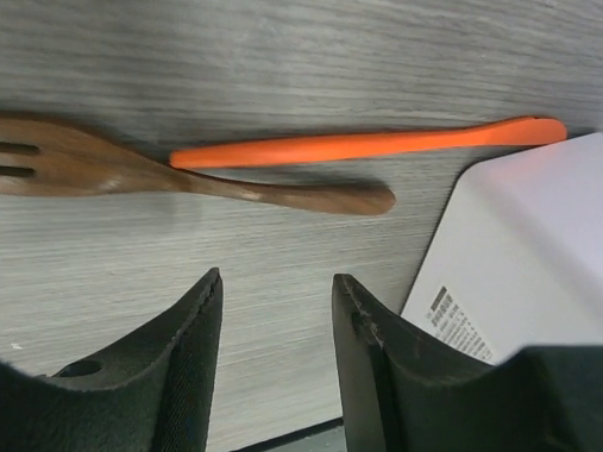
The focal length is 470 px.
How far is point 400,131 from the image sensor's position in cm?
17.3

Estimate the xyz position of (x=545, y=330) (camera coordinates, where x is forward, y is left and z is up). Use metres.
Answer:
(0.181, -0.094, -0.040)

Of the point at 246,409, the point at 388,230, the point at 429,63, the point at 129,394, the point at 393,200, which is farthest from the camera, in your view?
the point at 246,409

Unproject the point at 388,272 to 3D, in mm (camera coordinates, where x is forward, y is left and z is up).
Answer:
(247, -45, -25)

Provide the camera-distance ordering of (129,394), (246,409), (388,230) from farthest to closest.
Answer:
(246,409) → (388,230) → (129,394)

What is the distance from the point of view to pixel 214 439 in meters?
0.31

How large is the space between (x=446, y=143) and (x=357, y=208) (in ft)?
0.14

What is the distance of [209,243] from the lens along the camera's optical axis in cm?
17.2

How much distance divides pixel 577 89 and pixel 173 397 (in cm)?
20.7

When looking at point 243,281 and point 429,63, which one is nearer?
point 429,63

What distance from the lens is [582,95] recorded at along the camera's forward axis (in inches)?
8.10

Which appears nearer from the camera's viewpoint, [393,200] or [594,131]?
[393,200]

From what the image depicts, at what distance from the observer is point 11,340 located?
0.17 metres

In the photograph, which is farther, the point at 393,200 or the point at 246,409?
the point at 246,409

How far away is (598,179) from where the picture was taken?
204 mm

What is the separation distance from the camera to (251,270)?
0.641ft

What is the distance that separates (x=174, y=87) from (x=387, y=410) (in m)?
0.10

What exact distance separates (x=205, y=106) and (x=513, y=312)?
0.486 ft

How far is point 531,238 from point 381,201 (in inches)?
2.32

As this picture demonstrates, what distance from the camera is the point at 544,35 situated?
0.17 m

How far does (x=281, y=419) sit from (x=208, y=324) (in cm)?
25.0

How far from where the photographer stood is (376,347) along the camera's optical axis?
0.274 feet

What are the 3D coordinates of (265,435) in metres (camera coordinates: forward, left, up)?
(0.349, 0.027, -0.157)
